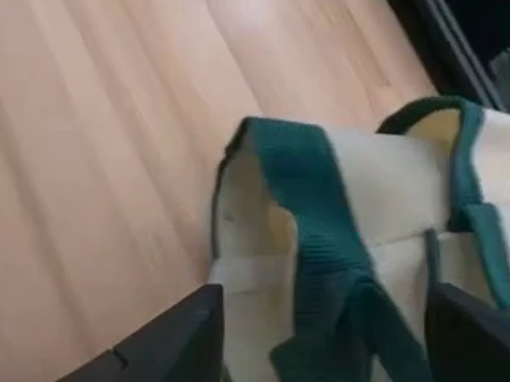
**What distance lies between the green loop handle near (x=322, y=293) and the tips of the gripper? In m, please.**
0.01

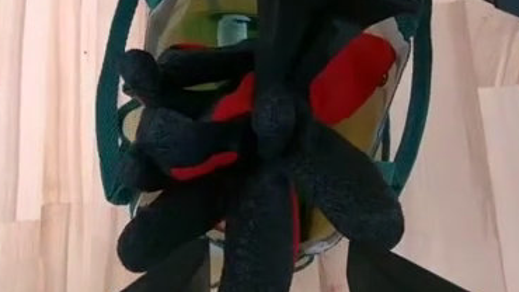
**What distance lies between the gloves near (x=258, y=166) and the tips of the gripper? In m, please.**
0.08

